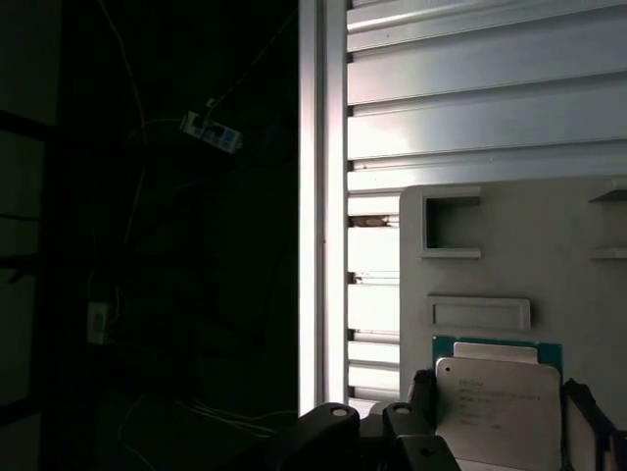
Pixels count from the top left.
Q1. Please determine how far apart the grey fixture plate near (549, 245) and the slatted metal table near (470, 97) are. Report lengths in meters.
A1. Around 0.098 m, point to point.

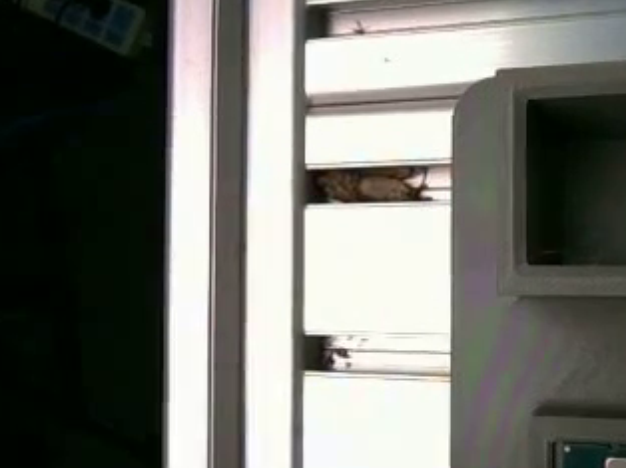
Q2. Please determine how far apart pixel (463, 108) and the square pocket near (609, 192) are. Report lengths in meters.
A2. Around 0.034 m, point to point.

